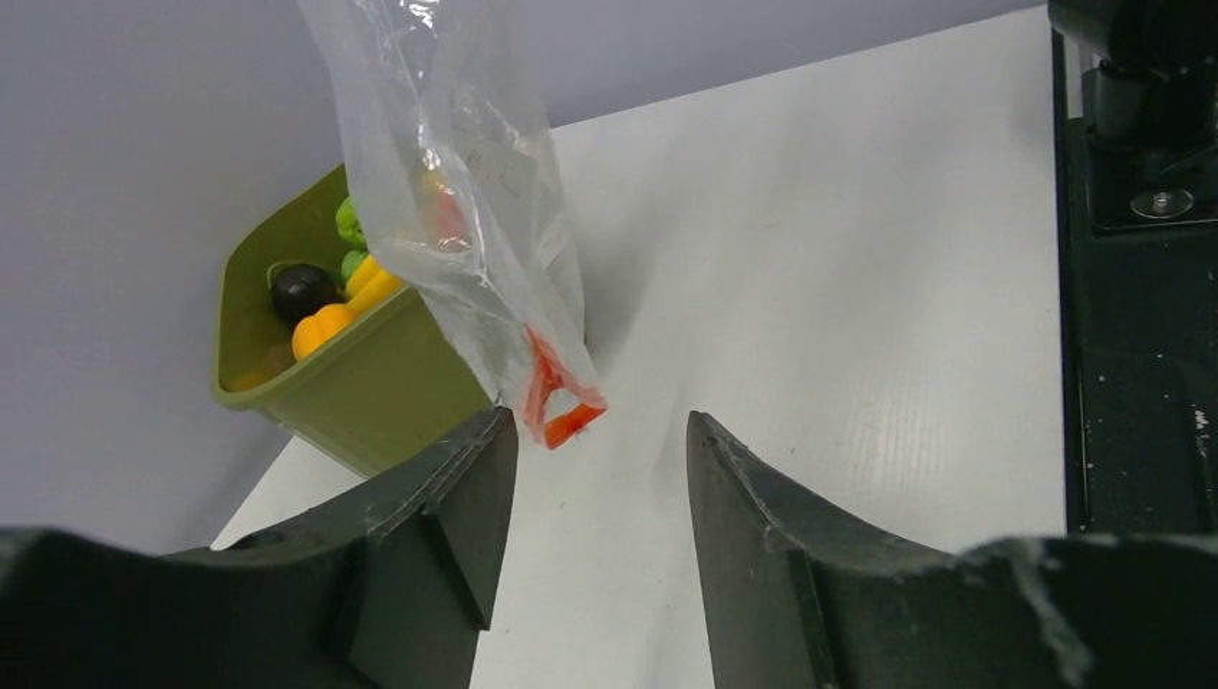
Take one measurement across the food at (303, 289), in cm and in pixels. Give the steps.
Actual size: about 6.5 cm
Opposite edges: (273, 305), (329, 276)
Size in pixels = sqrt((329 - 273)^2 + (305 - 276)^2) = 63 px
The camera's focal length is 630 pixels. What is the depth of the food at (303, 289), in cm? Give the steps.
Depth = focal length * actual size / size in pixels = 630 * 6.5 / 63 = 65.0 cm
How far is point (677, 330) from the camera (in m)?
0.525
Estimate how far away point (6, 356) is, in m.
0.525
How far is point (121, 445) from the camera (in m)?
0.594
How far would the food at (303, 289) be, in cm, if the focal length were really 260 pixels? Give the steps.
Depth = focal length * actual size / size in pixels = 260 * 6.5 / 63 = 26.8 cm
